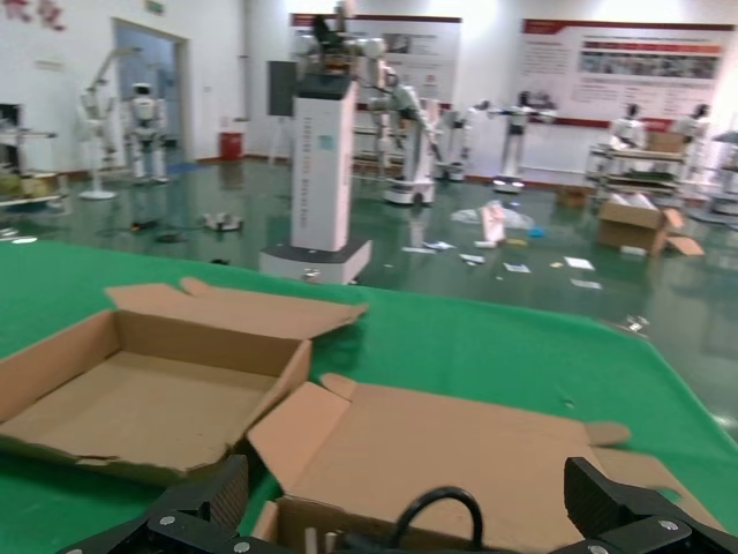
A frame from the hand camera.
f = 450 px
depth reading for point 200,130 - 22 ft.
depth of point 246,91 - 23 ft.
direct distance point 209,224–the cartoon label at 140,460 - Not in the image.
empty box (x, y) - 150,405
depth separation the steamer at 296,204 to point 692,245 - Not in this picture.
